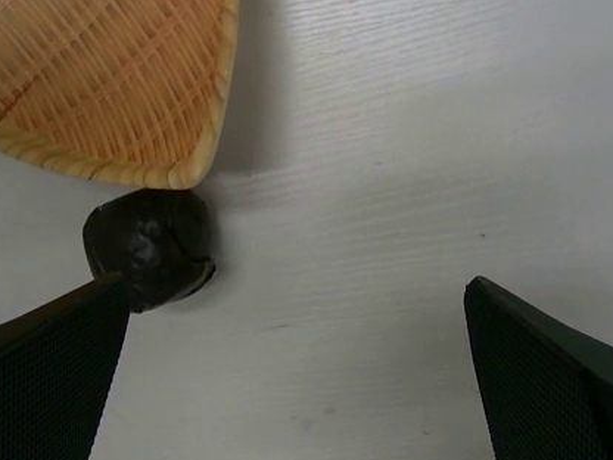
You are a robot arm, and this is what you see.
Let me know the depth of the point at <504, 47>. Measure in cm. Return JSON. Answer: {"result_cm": 25.7}
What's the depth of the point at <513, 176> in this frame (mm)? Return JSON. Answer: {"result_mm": 266}
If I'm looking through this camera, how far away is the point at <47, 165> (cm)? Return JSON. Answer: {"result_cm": 26.9}
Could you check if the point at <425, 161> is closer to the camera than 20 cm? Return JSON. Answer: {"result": false}
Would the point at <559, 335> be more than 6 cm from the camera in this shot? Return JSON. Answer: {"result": true}
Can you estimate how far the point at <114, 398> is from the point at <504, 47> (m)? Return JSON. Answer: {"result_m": 0.279}
